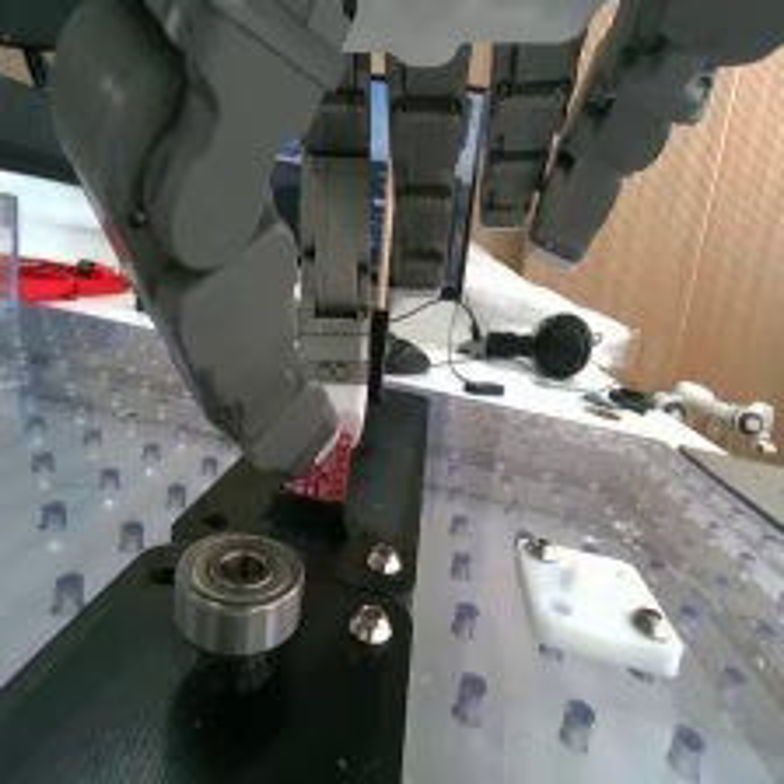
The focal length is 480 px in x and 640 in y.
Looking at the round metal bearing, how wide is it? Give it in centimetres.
Maybe 2.2 cm.
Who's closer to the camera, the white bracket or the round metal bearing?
The round metal bearing.
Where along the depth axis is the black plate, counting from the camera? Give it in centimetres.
Roughly 8.8 cm.
